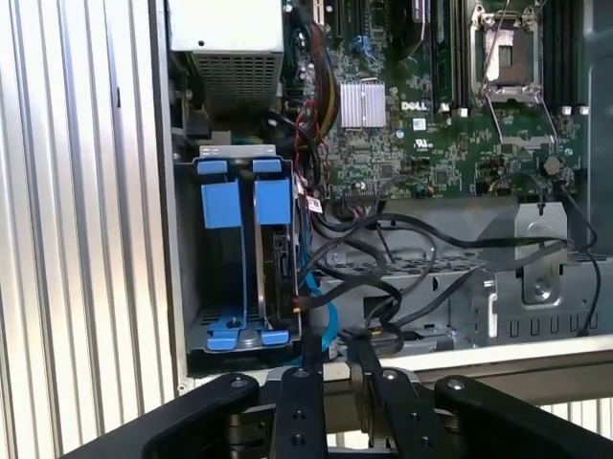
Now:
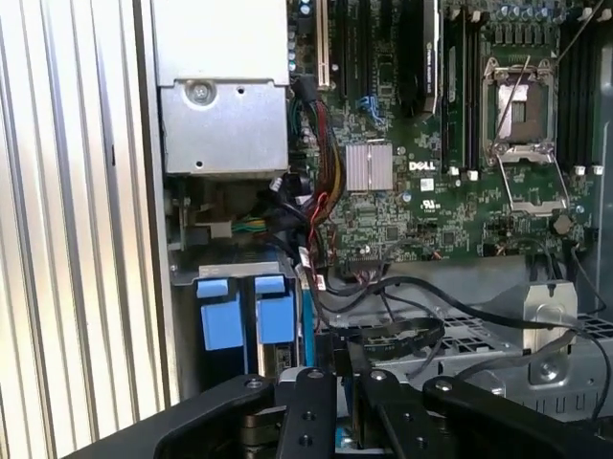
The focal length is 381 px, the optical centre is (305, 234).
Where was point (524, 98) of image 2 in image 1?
[510, 43]
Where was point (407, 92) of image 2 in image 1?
[397, 28]
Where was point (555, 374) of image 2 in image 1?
[548, 294]
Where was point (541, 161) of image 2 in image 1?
[529, 101]
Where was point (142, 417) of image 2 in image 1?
[143, 352]
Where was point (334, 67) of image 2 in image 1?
[329, 8]
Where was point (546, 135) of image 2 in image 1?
[533, 79]
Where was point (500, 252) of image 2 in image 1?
[492, 190]
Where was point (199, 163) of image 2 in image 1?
[201, 43]
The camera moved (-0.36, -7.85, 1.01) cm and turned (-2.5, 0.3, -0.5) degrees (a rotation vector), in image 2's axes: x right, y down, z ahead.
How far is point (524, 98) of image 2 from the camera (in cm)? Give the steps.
In image 1: (510, 43)
Lens distortion: small
Without the rotation = (510, 43) rotated by (2.5, -0.3, 0.5) degrees = (514, 24)
Disparity in y = 24 - 98 = -74 px
Pixels from centre = 24 - 234 = -210 px
Depth = (focal length * move down - pixels from centre * move ahead) / disparity = (381 * (-7.85) - (-210) * 1.01) / (-74) = (-2990.85 - (-212.1)) / (-74) = -2778.75 / (-74) = 37.6 cm
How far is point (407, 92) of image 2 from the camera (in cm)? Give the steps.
In image 1: (397, 28)
Lens distortion: small
Without the rotation = (397, 28) rotated by (2.5, -0.3, 0.5) degrees = (399, 7)
Disparity in y = 7 - 92 = -85 px
Pixels from centre = 7 - 234 = -227 px
Depth = (focal length * move down - pixels from centre * move ahead) / disparity = (381 * (-7.85) - (-227) * 1.01) / (-85) = (-2990.85 - (-229.27)) / (-85) = -2761.58 / (-85) = 32.5 cm
